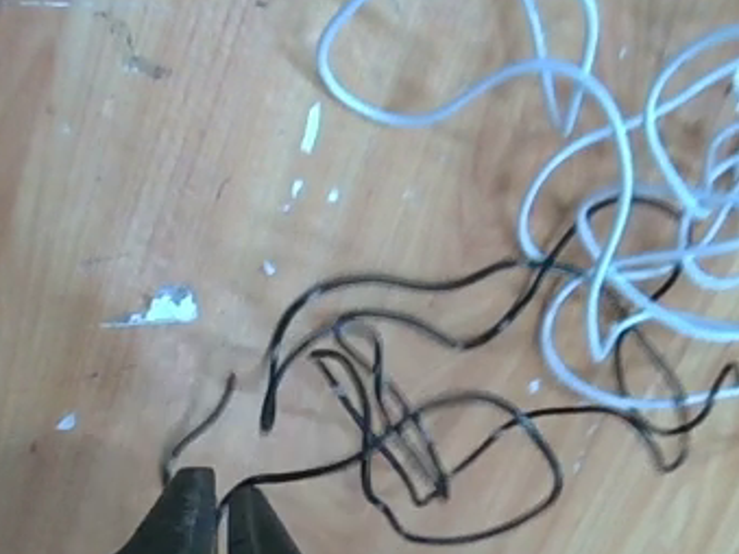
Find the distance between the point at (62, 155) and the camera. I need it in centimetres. approx. 15.7 centimetres
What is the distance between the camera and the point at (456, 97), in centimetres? approx. 18.9 centimetres
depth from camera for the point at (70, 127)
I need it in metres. approx. 0.157 metres
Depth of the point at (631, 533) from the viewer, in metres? approx. 0.240 metres
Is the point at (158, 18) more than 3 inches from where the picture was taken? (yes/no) yes
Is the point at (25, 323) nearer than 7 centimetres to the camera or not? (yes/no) no
